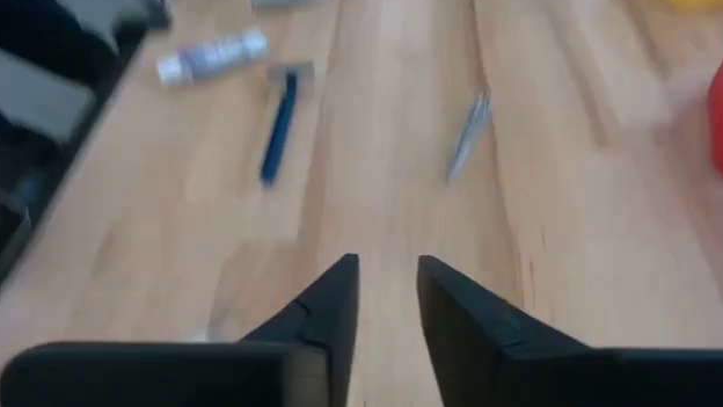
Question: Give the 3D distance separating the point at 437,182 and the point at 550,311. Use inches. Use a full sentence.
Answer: The actual distance between the point at 437,182 and the point at 550,311 is close to 4 in.

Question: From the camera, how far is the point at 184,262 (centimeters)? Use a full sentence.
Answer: The point at 184,262 appears at a camera distance of 25 cm.

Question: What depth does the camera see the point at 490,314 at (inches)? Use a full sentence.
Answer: The point at 490,314 sits 3 in from the camera.

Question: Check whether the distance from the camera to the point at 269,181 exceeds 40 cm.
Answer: no

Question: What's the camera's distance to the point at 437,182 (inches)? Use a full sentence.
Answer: Along the camera's viewing axis, the point at 437,182 is 10 in out.

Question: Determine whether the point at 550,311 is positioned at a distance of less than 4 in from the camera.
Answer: no

